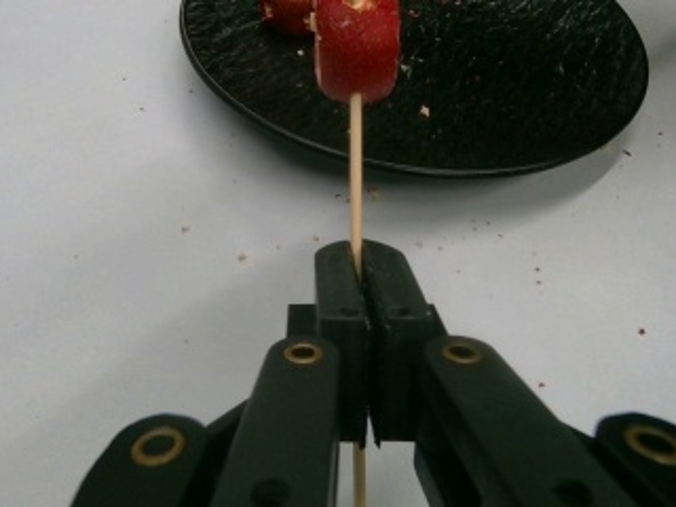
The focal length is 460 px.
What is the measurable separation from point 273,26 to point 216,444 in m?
0.198

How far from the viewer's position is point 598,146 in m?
0.172

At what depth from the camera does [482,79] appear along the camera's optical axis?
21.0 cm

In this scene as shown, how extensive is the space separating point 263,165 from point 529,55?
0.139 m

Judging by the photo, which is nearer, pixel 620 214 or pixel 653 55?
pixel 620 214

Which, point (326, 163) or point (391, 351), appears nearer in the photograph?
point (391, 351)

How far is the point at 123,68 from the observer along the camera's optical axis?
0.677 ft

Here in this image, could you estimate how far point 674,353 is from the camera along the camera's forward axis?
0.153 meters

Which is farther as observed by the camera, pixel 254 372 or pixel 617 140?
pixel 617 140

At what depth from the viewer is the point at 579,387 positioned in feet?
0.471

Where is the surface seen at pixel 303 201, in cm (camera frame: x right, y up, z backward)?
(-1.3, 1.9, -17.3)

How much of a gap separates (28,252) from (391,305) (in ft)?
0.442

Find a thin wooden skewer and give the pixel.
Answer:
(353, 167)

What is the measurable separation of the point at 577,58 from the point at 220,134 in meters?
0.165

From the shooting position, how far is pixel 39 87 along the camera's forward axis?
0.195 metres

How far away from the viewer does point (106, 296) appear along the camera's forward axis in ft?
0.472

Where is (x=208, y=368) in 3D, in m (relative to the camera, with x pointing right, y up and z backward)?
(-0.039, -0.034, -0.135)

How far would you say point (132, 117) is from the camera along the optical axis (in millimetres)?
190
